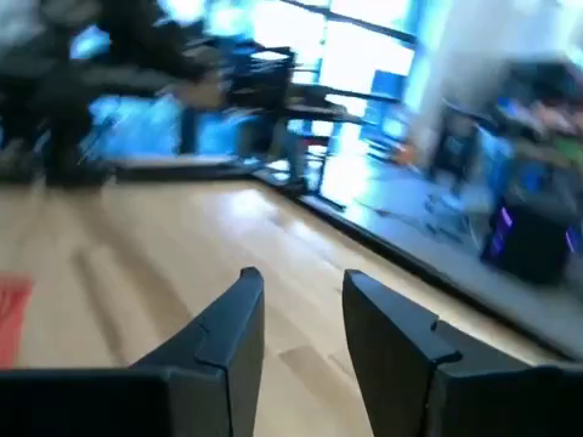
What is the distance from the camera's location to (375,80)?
13.722ft

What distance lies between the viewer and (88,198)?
24.78 inches

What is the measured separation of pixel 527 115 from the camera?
3.25 m

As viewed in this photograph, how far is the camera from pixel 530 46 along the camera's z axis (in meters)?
3.43

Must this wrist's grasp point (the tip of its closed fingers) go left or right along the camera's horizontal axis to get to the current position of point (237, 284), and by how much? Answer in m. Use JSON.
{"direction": "left", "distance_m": 0.018}

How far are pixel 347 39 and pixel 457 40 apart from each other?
1.03m

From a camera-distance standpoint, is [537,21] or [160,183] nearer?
[160,183]

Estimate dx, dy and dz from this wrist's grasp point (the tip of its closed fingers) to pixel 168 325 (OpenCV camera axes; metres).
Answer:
(-0.125, 0.085, 0.265)

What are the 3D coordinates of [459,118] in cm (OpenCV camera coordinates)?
(165.5, -98.9, 395.6)

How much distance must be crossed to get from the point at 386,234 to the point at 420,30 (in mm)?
2216

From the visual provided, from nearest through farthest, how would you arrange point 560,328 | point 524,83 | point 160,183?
1. point 160,183
2. point 560,328
3. point 524,83

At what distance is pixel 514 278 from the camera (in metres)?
2.79

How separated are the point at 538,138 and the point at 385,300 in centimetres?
364.6

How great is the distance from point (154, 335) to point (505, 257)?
302.7 cm

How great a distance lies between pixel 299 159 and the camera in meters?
3.24

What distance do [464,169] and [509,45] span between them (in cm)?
115.6

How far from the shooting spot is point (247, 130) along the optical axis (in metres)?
3.13

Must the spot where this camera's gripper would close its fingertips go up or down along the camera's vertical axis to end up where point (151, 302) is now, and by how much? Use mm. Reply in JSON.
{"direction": "down", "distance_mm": 69}

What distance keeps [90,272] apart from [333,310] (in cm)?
27.9

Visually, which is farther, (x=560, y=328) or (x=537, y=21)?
(x=537, y=21)

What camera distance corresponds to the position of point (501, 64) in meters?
3.59

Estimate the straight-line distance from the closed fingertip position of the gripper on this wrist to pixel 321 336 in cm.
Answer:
30.9

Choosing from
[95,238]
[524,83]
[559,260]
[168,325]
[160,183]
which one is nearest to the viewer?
[168,325]

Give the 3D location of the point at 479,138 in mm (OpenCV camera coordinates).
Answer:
(1811, -769, 3885)

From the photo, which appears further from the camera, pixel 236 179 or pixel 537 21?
pixel 537 21

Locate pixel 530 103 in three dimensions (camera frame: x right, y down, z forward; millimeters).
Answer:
(1940, -935, 3277)

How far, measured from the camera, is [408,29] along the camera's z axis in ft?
13.12
